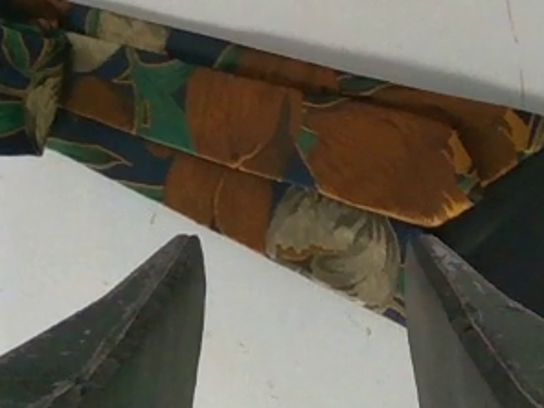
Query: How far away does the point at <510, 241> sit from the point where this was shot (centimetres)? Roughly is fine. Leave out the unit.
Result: 24
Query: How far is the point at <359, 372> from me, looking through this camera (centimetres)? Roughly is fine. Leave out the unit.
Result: 28
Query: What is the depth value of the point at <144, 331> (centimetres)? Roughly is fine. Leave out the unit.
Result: 10
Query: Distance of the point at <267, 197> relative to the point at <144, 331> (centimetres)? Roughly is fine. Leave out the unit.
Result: 18
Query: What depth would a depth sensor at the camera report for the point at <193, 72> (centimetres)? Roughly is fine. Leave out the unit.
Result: 29
